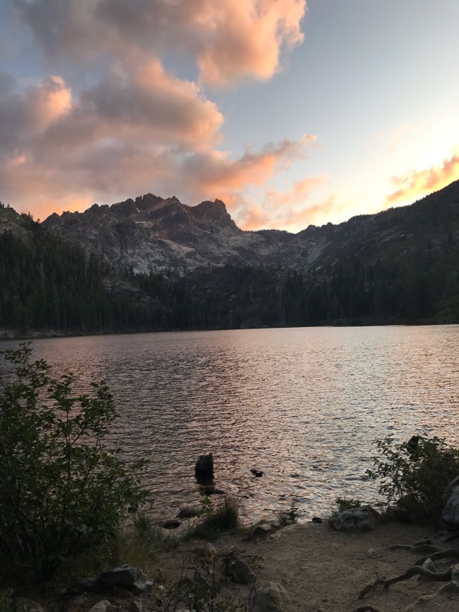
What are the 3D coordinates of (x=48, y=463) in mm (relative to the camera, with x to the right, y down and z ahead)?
(-5904, 5148, 13070)

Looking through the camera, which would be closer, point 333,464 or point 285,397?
point 333,464

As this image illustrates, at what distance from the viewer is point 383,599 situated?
36.7 ft

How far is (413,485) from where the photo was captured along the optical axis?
58.7 ft

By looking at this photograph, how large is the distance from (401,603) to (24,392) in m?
12.6

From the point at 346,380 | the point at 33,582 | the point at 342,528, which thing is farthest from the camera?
the point at 346,380

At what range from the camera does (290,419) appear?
137 feet

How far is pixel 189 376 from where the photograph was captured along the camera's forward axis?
75.4 m

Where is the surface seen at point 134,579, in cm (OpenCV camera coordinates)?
(-284, 822, 1205)

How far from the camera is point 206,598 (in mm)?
8016

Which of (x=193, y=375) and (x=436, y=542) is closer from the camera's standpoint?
(x=436, y=542)

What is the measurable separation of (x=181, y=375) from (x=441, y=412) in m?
47.0

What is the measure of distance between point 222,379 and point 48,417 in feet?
198

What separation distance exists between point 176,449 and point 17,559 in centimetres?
2230

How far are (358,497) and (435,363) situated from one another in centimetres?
6228

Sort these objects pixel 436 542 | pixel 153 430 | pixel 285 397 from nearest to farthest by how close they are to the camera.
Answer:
pixel 436 542
pixel 153 430
pixel 285 397

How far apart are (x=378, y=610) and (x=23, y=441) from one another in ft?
35.2

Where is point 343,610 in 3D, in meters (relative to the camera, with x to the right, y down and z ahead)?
(3.11, 8.35, 10.98)

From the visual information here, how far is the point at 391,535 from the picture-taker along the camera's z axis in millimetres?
16547

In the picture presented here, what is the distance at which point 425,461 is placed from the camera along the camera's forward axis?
58.1 feet

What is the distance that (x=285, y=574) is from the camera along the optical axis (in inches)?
540

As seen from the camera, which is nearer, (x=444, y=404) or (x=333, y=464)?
(x=333, y=464)

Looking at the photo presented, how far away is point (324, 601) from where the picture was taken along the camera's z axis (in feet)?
38.4
